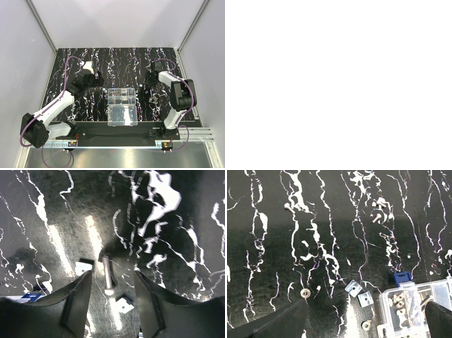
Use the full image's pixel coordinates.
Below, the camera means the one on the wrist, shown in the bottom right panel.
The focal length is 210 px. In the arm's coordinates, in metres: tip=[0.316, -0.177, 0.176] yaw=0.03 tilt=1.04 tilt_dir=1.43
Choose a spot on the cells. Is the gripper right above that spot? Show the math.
Cells: at (403, 310)
Where the gripper would land: (335, 309)
Error right in the image ≈ 0.107 m
Error up in the image ≈ -0.001 m
Image right, in the arm's axes = (cos(yaw), sin(yaw)) = (cos(0.03), sin(0.03)) = (1.000, 0.030)
Image up, in the arm's axes = (-sin(yaw), cos(yaw)) = (-0.030, 1.000)
Move = error right × image right + error up × image up = 0.107 × (1.000, 0.030) + (-0.001) × (-0.030, 1.000) = (0.107, 0.002) m
Goal = tip + move = (0.316, -0.177) + (0.107, 0.002) = (0.423, -0.175) m
Length of the move = √(0.107² + 0.002²) = 0.107 m
Lined up (within 0.02 m)? 0.107 ≥ 0.02, so no
